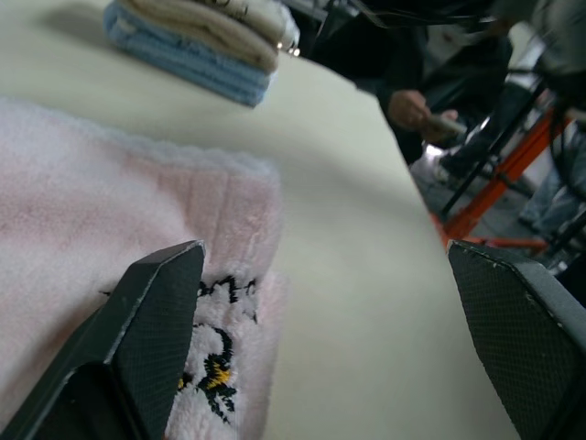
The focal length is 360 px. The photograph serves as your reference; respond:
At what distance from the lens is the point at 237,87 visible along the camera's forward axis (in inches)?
12.93

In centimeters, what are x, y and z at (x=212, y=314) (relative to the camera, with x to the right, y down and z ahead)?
(-2.8, 3.3, 12.7)

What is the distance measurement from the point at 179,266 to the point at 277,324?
6.7cm

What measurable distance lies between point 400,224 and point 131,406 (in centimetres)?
22.9

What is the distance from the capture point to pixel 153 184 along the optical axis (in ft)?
0.48

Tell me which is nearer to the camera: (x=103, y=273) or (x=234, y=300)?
(x=103, y=273)

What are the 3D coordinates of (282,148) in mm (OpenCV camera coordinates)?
(-8, -57, 284)

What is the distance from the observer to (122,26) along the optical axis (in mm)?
309

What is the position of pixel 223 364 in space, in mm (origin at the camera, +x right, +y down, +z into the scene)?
(-22, 46, 116)

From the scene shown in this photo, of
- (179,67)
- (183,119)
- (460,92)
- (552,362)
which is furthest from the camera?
(460,92)

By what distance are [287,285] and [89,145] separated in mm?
101

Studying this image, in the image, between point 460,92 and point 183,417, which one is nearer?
point 183,417

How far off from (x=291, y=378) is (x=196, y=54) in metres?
0.30

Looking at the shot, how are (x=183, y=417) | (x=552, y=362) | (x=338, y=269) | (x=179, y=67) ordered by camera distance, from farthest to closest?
(x=179, y=67) > (x=338, y=269) > (x=183, y=417) > (x=552, y=362)

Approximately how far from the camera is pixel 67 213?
0.360ft

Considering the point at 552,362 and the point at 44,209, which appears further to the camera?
the point at 44,209

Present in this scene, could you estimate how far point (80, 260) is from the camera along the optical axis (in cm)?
10.1

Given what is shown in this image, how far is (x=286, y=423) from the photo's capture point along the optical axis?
0.366 feet

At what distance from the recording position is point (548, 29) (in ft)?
0.70

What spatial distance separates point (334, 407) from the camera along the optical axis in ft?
0.41

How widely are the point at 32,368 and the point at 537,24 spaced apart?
0.956ft

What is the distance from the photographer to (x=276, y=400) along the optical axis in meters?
0.12

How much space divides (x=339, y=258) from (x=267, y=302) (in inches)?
2.34
